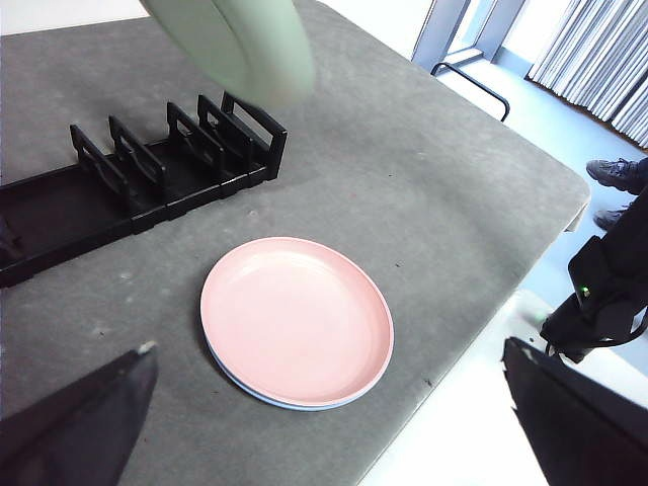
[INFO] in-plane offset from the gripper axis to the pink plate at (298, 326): 3.7 centimeters left / 18.3 centimeters down
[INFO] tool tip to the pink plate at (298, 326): 37.2 centimeters
